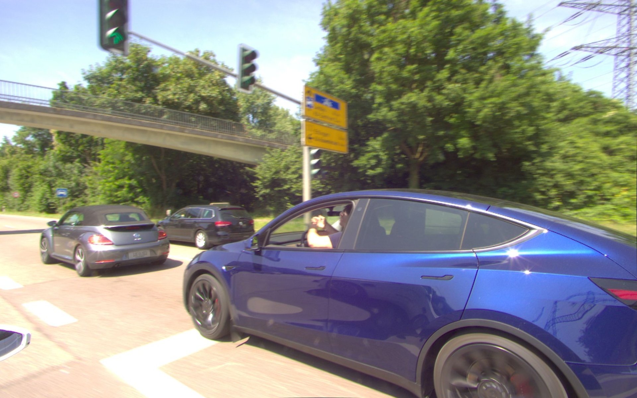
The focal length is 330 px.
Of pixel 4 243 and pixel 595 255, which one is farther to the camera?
pixel 4 243

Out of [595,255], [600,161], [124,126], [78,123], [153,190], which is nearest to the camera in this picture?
[595,255]

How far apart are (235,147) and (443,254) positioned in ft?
71.0

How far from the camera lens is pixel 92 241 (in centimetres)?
661

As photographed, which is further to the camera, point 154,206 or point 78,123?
point 154,206

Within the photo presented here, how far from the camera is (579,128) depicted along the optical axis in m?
17.0

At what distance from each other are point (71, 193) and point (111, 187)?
34.8ft

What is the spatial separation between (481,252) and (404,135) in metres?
14.4

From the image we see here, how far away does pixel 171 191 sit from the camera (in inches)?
1068

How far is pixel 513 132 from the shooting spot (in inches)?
573

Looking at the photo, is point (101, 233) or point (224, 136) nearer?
point (101, 233)

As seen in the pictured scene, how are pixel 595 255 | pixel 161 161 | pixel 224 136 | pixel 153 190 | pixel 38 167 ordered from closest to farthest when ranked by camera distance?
pixel 595 255 → pixel 224 136 → pixel 161 161 → pixel 153 190 → pixel 38 167

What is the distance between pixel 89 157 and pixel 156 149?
533 inches

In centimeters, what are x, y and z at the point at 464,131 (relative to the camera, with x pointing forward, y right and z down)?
(1541, 691, -336)

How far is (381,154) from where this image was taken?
1774 cm

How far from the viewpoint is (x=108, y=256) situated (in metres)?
6.46

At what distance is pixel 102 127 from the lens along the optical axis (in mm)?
18832

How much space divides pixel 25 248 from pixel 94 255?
7.32 m

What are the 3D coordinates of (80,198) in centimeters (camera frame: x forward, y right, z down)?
(3502, -2565, -66)

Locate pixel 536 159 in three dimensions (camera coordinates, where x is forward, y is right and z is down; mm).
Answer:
(17188, 11483, -2339)

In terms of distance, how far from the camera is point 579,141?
643 inches

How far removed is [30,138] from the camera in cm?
6684

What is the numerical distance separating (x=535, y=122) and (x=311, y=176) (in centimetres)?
1090
